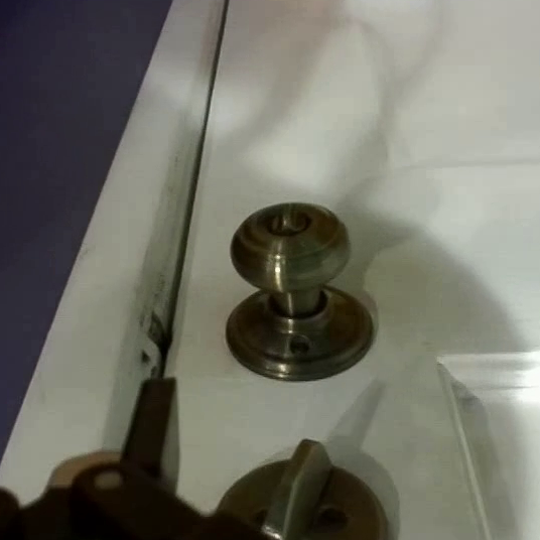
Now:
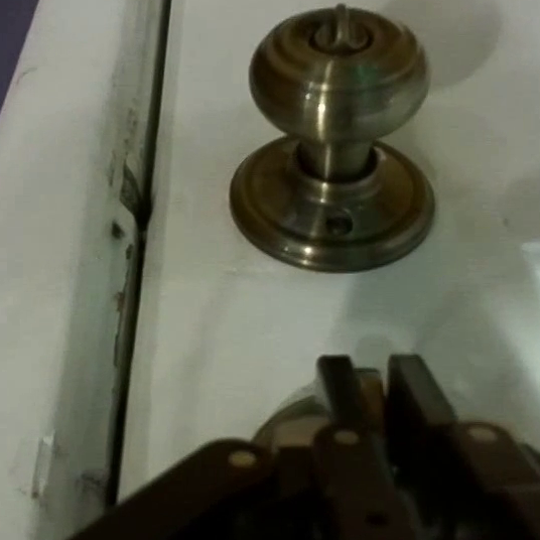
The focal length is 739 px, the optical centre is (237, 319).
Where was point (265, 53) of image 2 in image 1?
[238, 238]
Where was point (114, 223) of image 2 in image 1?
[143, 352]
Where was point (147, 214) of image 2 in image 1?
[168, 345]
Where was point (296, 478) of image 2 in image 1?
on the gripper
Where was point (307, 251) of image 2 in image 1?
[282, 367]
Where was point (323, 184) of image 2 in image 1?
[289, 320]
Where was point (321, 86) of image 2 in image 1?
[276, 256]
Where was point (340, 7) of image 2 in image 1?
[285, 204]
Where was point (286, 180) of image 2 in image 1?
[263, 319]
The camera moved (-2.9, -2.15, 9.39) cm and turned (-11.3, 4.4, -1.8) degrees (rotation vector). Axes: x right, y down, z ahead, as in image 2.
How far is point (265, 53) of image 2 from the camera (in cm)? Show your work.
In image 1: (238, 238)
Lens distortion: small
With the camera's turn undone = (238, 238) rotated by (11.3, -4.4, 1.8) degrees = (185, 84)
Disparity in x = 185 − 265 = -80 px
Pixels from centre = 185 − 237 = -52 px
Depth = (focal length × move right − pixels from centre × move ahead) ÷ disparity = (739 × (-2.9) − (-52) × 9.39) ÷ (-80) = (-2143.1 − (-488.28)) ÷ (-80) = -1654.82 ÷ (-80) = 20.7 cm
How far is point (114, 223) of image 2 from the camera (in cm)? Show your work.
In image 1: (143, 352)
Lens distortion: small
With the camera's turn undone = (143, 352) rotated by (11.3, -4.4, 1.8) degrees = (84, 201)
Disparity in x = 84 − 114 = -30 px
Pixels from centre = 84 − 237 = -153 px
Depth = (focal length × move right − pixels from centre × move ahead) ÷ disparity = (739 × (-2.9) − (-153) × 9.39) ÷ (-30) = (-2143.1 − (-1436.67)) ÷ (-30) = -706.43 ÷ (-30) = 23.5 cm
